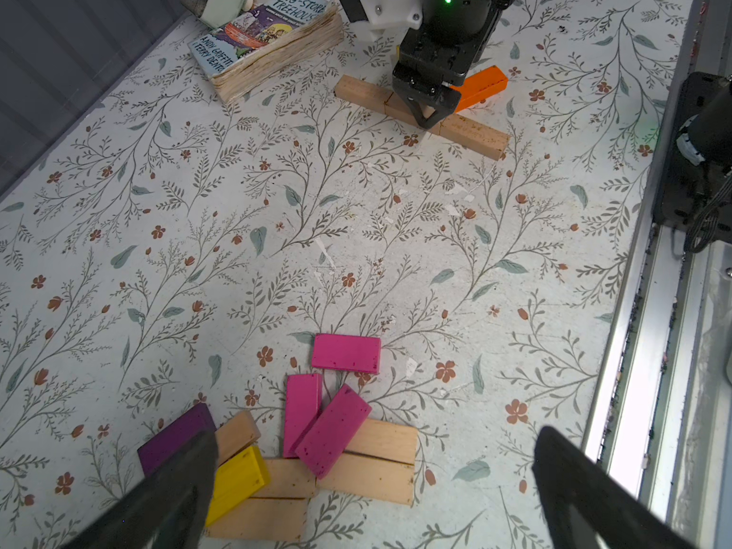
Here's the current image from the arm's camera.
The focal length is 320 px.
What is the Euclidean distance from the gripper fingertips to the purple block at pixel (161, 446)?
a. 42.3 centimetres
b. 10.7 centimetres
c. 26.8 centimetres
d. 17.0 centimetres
c
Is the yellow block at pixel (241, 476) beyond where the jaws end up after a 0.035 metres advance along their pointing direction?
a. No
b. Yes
b
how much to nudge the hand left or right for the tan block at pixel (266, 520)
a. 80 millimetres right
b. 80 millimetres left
b
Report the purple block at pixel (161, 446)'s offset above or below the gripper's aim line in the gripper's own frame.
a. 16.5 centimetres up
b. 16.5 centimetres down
b
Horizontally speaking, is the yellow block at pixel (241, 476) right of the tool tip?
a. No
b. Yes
a
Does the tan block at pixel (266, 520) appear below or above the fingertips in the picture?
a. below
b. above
a
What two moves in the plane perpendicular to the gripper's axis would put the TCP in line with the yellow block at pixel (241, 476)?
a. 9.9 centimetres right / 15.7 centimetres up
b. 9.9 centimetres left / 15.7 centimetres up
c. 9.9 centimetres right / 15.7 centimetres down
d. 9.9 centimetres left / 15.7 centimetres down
d
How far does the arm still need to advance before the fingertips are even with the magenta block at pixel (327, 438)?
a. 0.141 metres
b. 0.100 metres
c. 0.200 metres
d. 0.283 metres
b
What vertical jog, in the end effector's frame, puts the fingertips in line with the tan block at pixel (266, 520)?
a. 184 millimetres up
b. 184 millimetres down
b
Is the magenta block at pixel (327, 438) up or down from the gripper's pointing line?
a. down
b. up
a
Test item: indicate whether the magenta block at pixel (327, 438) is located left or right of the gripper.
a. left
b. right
a
